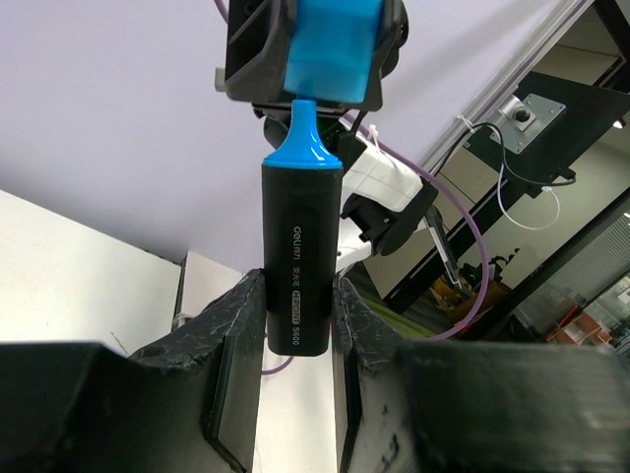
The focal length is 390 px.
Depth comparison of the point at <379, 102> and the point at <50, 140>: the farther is the point at <50, 140>.
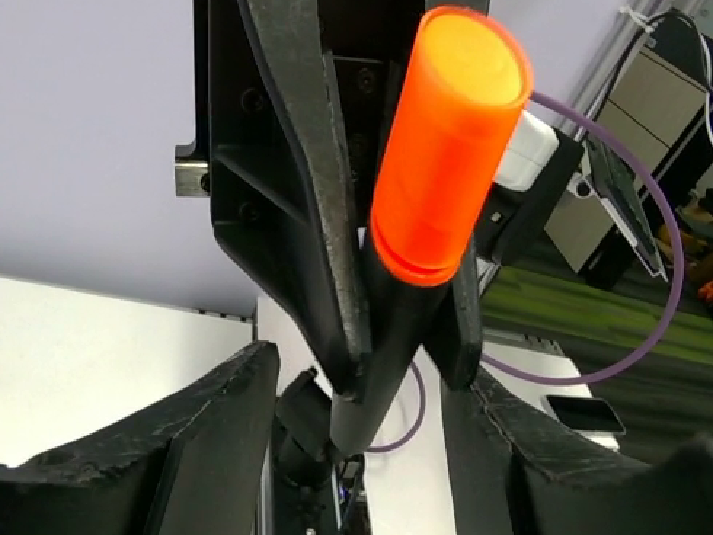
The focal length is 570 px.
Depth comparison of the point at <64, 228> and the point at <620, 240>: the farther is the point at <620, 240>.
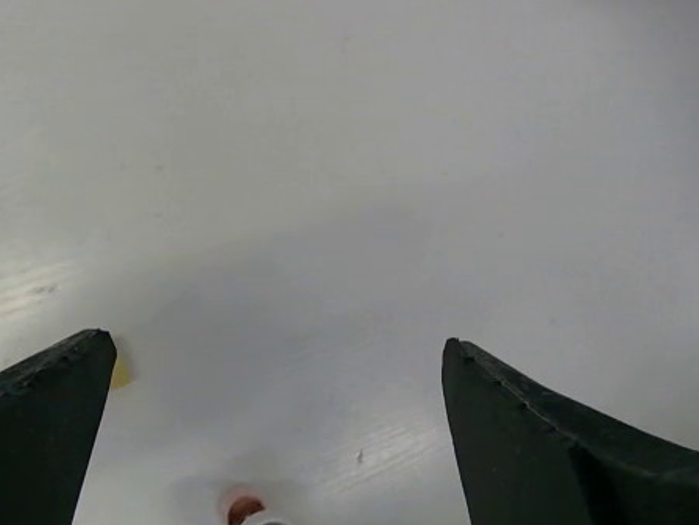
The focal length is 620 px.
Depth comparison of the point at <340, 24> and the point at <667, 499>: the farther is the point at <340, 24>.
